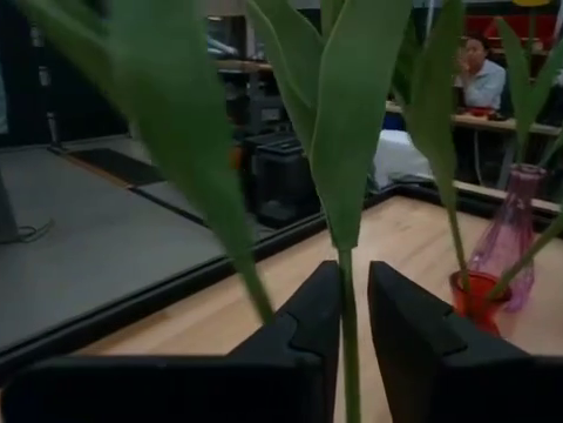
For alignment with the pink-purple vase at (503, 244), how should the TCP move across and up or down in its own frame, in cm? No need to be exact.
right by 18; down by 11
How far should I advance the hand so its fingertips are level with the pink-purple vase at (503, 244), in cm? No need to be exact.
26
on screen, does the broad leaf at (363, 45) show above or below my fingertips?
above
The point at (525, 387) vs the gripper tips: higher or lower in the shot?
lower
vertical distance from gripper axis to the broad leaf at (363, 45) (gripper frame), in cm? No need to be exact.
up by 6
